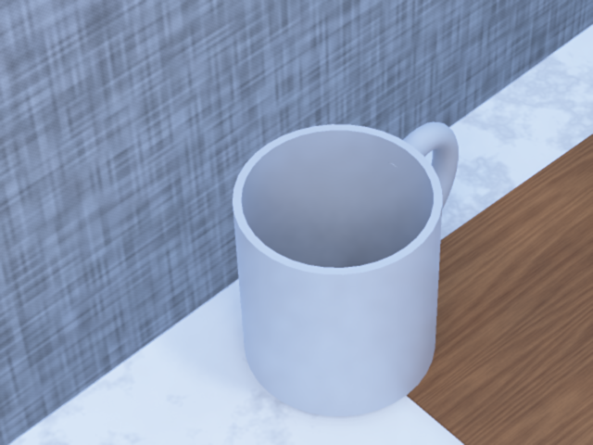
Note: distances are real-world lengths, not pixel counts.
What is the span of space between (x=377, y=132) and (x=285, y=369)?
0.296 ft

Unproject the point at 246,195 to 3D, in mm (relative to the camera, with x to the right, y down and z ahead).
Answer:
(-18, -10, 578)

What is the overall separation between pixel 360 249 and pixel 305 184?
0.042 m

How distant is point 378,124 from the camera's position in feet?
3.364

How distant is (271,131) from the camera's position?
946 mm

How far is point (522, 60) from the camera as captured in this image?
1113 mm

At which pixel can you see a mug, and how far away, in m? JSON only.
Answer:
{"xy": [342, 222], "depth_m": 0.624}

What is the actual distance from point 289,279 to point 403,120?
50.6 centimetres

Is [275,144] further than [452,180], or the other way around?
[452,180]

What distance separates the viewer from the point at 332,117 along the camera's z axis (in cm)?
98.3

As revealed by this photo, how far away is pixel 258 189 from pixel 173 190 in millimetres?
325

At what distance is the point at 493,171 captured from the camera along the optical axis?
683mm

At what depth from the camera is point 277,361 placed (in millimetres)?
587

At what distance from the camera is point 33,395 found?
91.7 centimetres

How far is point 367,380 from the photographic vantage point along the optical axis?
0.585 m

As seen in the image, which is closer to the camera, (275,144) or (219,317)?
(275,144)

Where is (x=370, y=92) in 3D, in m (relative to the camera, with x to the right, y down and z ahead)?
(0.044, -0.078, 0.999)
